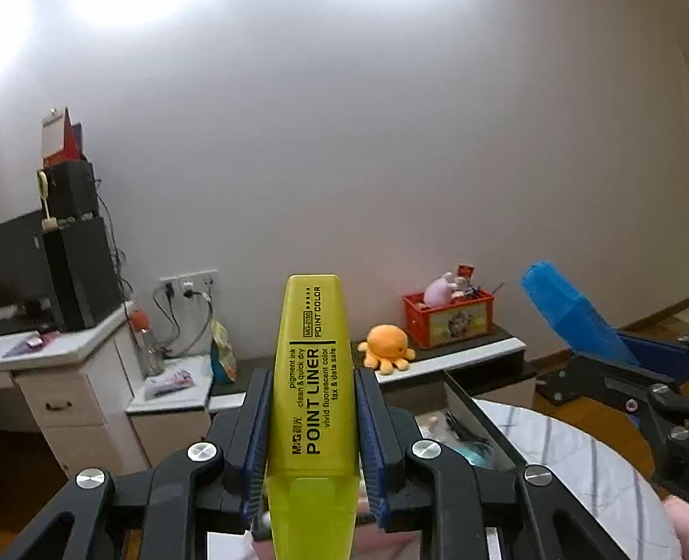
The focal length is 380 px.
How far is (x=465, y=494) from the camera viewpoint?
65mm

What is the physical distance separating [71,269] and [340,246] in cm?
100.3

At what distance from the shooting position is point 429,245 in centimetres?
154.3

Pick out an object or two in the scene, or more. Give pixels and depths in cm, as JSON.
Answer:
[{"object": "open container", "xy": [470, 430], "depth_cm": 43.9}, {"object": "blue highlighter", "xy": [571, 318], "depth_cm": 14.3}, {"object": "yellow highlighter", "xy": [312, 400], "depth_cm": 10.6}]

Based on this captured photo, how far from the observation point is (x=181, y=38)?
3.869 feet

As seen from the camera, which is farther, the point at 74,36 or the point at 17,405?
the point at 17,405

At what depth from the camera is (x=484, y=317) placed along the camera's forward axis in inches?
55.70

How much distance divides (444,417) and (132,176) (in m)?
1.38

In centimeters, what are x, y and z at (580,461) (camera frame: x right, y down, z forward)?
(29.1, 21.5, 34.8)

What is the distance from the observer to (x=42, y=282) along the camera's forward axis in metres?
1.11

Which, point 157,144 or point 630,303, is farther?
point 630,303

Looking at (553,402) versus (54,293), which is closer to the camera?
(54,293)

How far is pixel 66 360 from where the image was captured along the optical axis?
2.766 ft

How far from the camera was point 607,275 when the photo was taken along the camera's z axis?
178.4cm

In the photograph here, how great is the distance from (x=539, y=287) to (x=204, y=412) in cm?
117.5

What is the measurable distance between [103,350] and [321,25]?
4.831 feet

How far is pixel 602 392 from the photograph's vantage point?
0.12 meters

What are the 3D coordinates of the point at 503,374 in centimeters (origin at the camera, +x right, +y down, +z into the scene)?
(61.2, 35.4, 130.7)
